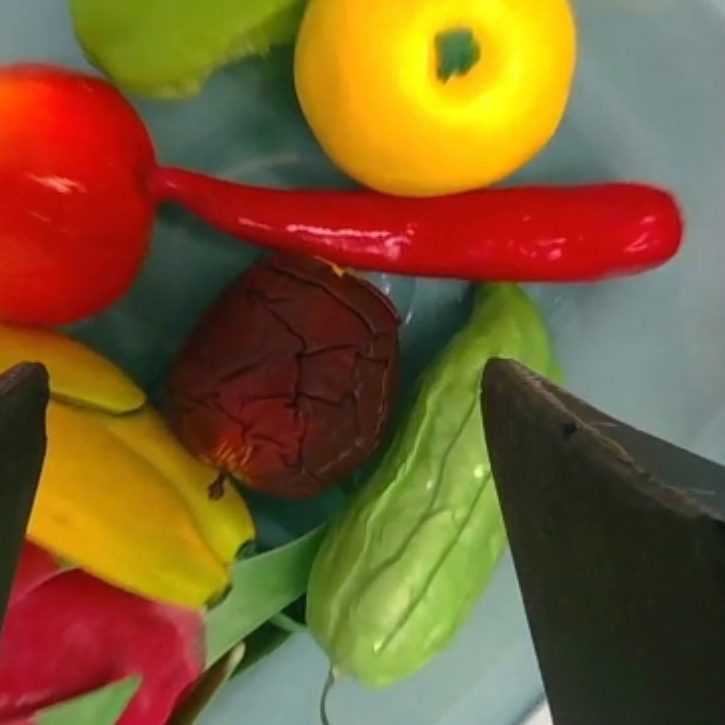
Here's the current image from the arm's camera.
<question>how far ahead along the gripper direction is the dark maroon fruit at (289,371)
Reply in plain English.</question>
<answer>Projected onto the approach axis, the distance from the fingertips to the dark maroon fruit at (289,371) comes to 0.033m.</answer>
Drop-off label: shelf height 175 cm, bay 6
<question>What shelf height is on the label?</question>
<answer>The shelf height on the label is 175 cm.</answer>
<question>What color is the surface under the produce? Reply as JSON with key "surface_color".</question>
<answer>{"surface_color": "blue-grey"}</answer>
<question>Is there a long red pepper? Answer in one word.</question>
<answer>Yes</answer>
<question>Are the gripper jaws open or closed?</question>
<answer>Open</answer>
